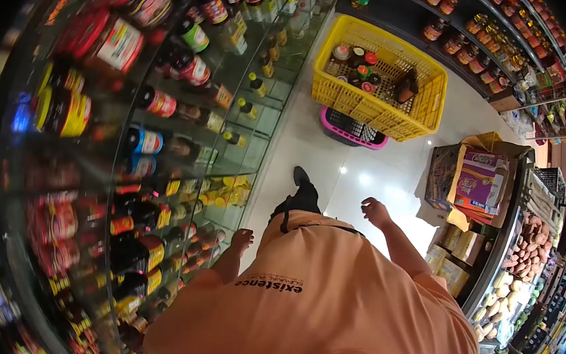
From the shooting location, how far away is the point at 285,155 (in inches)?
60.35

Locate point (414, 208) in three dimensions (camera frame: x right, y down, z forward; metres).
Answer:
(1.095, 0.242, 1.473)

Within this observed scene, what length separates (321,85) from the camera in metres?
0.815

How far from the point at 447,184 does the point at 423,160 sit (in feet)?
1.175

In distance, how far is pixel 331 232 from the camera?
438mm

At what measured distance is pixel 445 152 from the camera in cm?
124.6

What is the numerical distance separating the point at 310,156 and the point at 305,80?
0.619 m

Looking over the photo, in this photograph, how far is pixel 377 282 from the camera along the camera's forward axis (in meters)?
0.251

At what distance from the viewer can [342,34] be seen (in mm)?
839

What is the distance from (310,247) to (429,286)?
0.909ft

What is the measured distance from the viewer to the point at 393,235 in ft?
1.737

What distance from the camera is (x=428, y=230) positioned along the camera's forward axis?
1.451 meters

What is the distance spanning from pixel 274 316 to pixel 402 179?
5.752 feet

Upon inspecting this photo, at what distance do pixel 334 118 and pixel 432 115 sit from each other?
81.3 cm

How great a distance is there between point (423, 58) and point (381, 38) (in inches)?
8.50

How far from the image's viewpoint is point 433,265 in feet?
4.362

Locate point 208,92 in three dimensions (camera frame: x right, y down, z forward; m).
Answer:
(-0.257, -0.296, 0.653)

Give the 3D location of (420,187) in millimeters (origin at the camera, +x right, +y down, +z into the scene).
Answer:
(1117, 72, 1430)
